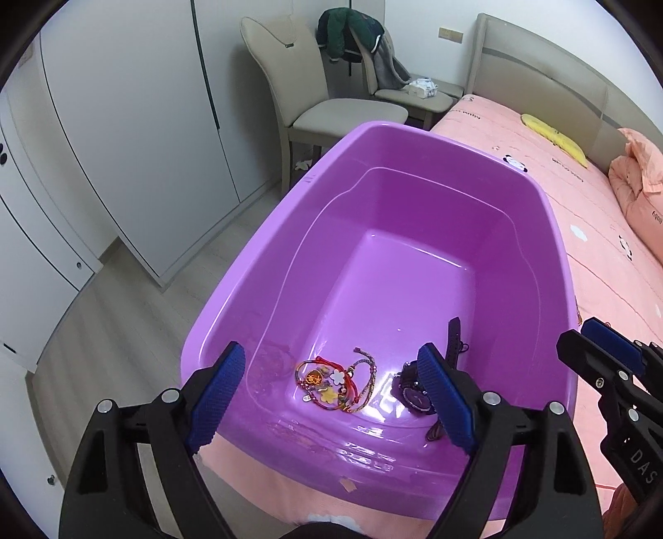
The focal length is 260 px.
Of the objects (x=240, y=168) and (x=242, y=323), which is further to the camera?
(x=240, y=168)

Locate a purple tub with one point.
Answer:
(555, 232)

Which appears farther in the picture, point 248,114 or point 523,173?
point 248,114

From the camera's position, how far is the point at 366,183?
328mm

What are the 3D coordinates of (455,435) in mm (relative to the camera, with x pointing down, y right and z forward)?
(54, 42, 67)

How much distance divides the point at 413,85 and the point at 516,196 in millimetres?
1089

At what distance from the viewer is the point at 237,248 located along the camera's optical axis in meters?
1.061

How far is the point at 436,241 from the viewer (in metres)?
0.380

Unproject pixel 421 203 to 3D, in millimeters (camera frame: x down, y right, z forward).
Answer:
(-108, 130, 345)

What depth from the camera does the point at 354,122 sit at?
779 millimetres

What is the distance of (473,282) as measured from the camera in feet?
1.186

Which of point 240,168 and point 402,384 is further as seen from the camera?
point 240,168

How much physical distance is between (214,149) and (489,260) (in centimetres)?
98.6

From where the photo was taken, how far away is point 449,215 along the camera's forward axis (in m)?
0.336

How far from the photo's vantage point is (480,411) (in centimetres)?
6.5

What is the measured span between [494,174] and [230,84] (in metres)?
0.952

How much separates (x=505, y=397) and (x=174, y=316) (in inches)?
42.01

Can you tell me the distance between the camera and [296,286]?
235mm
